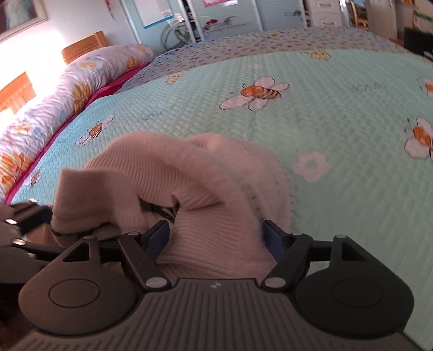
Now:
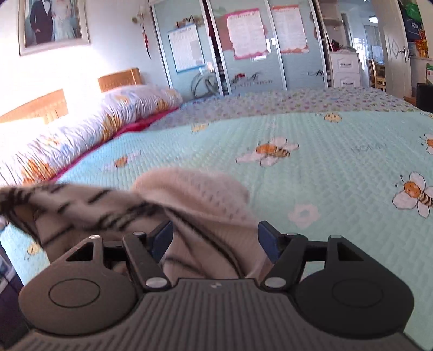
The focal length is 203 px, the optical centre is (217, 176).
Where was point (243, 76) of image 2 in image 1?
[216, 21]
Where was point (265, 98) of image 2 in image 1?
[241, 40]
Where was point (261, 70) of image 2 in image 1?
[234, 14]
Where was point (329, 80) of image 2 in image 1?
[308, 20]
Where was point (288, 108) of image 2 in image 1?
[269, 48]
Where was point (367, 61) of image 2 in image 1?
[347, 3]
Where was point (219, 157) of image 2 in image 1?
[200, 106]
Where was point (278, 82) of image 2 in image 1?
[254, 25]
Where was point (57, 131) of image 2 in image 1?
[26, 116]
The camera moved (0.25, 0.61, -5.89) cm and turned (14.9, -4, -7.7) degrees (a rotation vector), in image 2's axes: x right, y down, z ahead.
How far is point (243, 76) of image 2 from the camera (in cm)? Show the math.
In image 1: (216, 21)
Lens distortion: too large to triangulate
Depth ≈ 214.3 cm
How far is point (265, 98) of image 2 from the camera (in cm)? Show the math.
In image 1: (241, 40)
Lens distortion: too large to triangulate
Depth ≈ 121.7 cm
